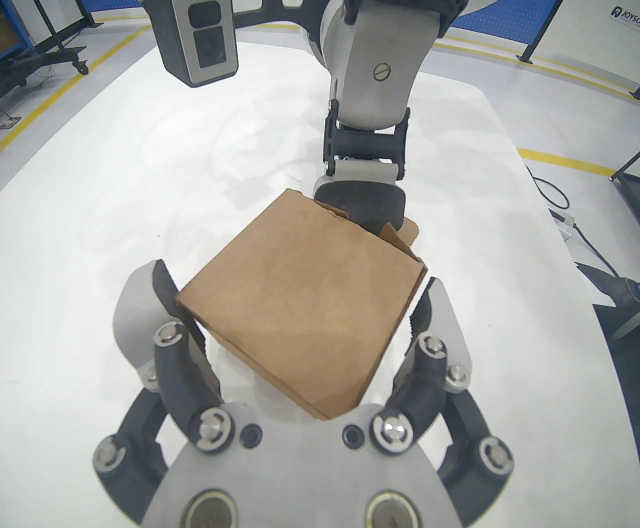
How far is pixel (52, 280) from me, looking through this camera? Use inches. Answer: 6.9 inches
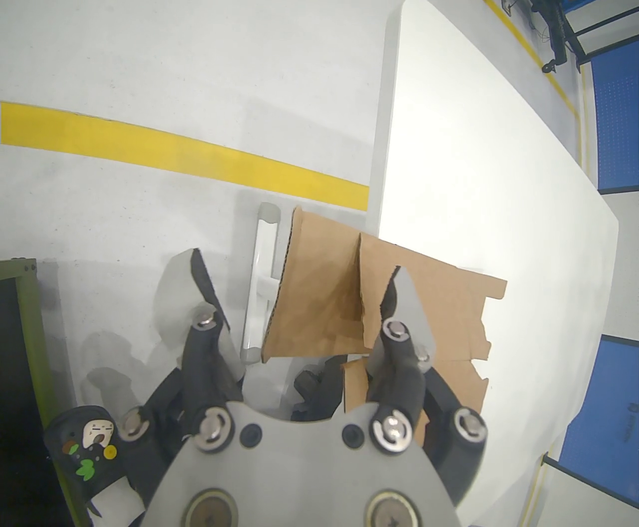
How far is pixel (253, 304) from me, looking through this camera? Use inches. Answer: 28.4 inches
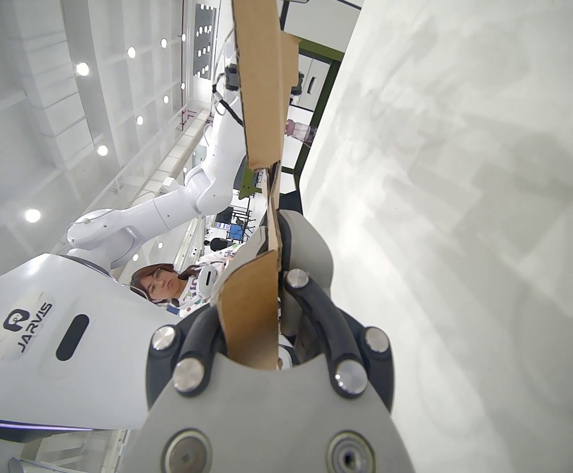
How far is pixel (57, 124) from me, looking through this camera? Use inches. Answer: 134.4 inches
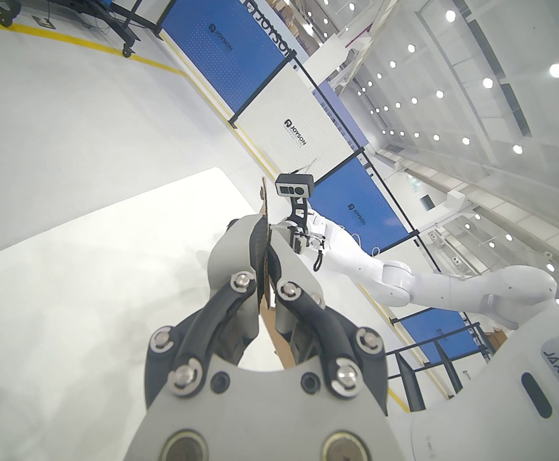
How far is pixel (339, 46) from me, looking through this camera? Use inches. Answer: 161.1 inches
